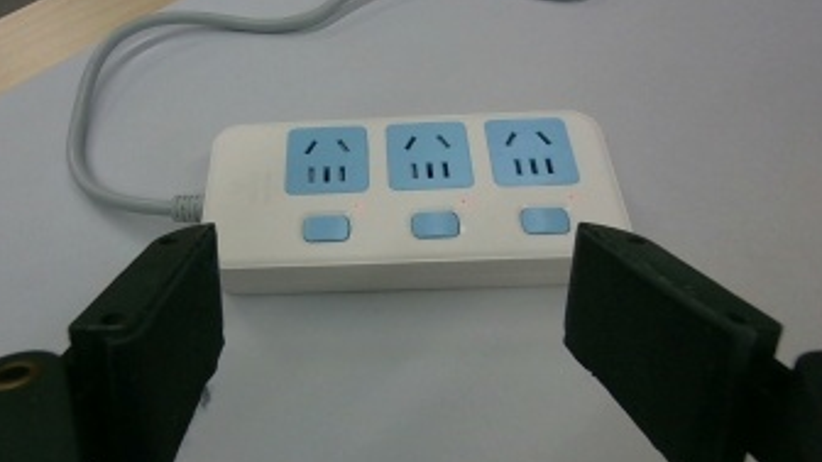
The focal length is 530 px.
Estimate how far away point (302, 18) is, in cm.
30.1
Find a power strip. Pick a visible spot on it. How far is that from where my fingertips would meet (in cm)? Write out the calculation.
Where the fingertips would meet: pixel (400, 250), depth: about 11.2 cm
Power strip: pixel (434, 201), depth: about 20.8 cm
Ahead = object depth - fingertip depth = 20.8 - 11.2 = 9.6 cm
Right of the fingertips: about 2.2 cm
Down from the fingertips: about -1.4 cm
Distance = sqrt(ahead^2 + right^2 + down^2) = sqrt(9.6^2 + 2.2^2 + (-1.4)^2) = 9.9 cm
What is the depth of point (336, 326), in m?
0.215
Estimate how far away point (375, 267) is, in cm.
19.9
